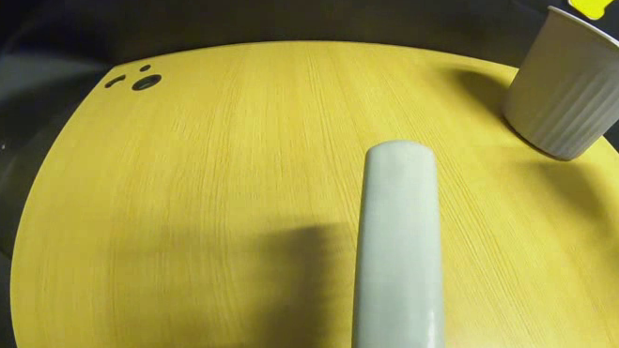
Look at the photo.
If you measured straight from the wooden table at (188,204) to the white ribbed garbage bin at (579,99) with a ruler, what would you get?
A) 7.4 centimeters
B) 24.6 centimeters
C) 44.7 centimeters
D) 13.5 centimeters
C) 44.7 centimeters
Measured from the camera, is the small broom at (395,271) farther than the white ribbed garbage bin at (579,99)?
A) Yes
B) No
B) No
Pick the farther one: the wooden table at (188,204) or pixel (287,120).
A) the wooden table at (188,204)
B) pixel (287,120)
B) pixel (287,120)
Let me know the depth of pixel (380,315).
A) 6.0 centimeters
B) 2.6 centimeters
C) 3.9 centimeters
D) 9.3 centimeters
D) 9.3 centimeters
